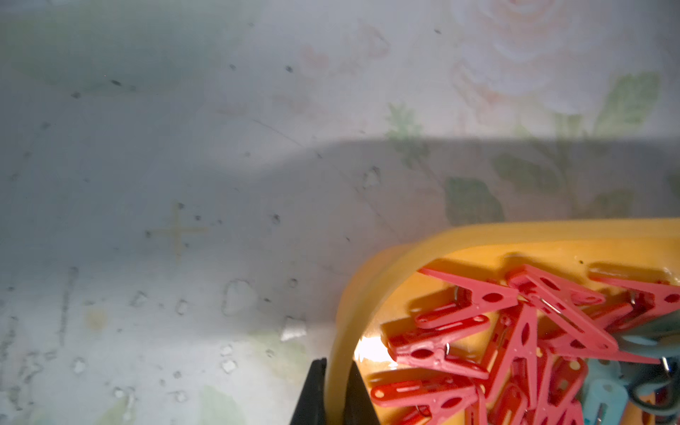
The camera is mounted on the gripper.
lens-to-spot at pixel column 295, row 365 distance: 13.7 centimetres
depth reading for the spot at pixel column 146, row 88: 12.6 centimetres
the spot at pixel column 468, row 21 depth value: 13.7 centimetres
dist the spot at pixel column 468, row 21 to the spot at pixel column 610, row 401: 21.8 centimetres
